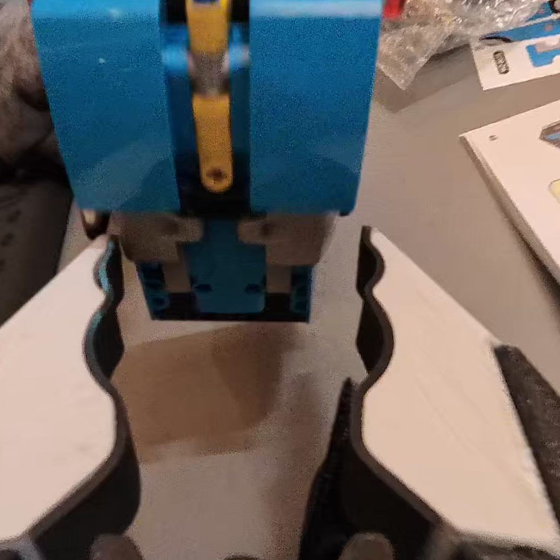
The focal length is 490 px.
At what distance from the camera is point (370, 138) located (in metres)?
0.283

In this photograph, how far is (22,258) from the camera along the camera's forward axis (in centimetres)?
28.5

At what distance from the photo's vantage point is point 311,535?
0.176m

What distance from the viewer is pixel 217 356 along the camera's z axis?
0.755 ft

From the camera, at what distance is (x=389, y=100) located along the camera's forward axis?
0.296 m

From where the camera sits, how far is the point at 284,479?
190 millimetres

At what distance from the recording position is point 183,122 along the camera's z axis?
0.334 ft

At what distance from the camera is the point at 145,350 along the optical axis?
0.244 m
